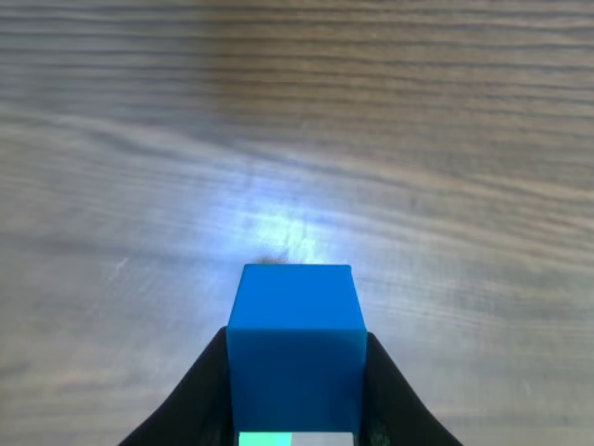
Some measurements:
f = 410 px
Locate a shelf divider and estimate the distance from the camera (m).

I don't see the shelf divider anywhere in the frame.

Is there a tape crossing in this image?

no

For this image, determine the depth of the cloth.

I don't see the cloth anywhere in the frame.

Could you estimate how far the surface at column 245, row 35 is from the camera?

approx. 0.223 metres

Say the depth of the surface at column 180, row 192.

approx. 0.240 metres

